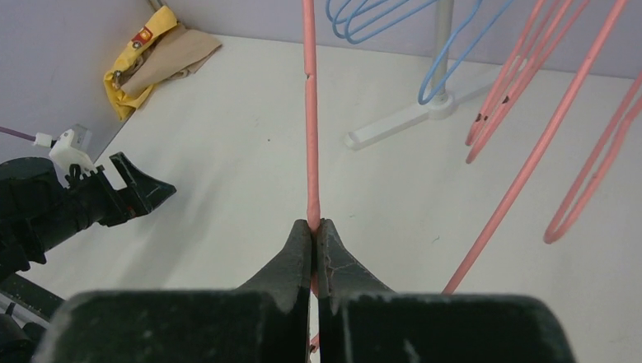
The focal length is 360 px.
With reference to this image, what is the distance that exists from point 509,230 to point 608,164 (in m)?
0.187

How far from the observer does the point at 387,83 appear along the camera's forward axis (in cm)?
73.0

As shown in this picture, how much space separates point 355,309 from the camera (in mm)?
34

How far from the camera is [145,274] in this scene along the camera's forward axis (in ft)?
2.024

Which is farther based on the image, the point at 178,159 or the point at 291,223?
the point at 178,159

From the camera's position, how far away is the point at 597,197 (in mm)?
529

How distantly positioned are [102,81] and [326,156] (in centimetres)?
59.6

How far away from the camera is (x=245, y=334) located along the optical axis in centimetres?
3.2

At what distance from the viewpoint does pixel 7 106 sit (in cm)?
68.5

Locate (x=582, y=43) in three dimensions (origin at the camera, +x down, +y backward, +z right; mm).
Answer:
(-235, -604, 444)

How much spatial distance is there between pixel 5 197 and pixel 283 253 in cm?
45.6

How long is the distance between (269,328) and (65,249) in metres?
0.815

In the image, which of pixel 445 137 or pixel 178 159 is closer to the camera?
pixel 445 137

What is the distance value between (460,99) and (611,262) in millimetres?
346

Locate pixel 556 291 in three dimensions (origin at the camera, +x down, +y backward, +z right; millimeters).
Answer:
(148, -475, 317)

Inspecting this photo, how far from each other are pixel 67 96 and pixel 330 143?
599 mm

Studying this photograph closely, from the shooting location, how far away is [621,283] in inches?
18.32

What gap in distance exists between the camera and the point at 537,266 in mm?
496

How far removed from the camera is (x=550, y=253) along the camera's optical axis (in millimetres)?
501

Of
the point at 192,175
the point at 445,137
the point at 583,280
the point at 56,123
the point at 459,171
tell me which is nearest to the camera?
the point at 583,280

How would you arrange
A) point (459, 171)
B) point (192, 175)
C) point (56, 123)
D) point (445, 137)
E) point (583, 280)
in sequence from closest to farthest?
point (583, 280) < point (459, 171) < point (445, 137) < point (192, 175) < point (56, 123)

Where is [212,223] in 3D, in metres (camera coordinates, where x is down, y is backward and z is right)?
(0.076, -0.642, -0.197)

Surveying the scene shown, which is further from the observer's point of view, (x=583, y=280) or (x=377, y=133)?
(x=377, y=133)
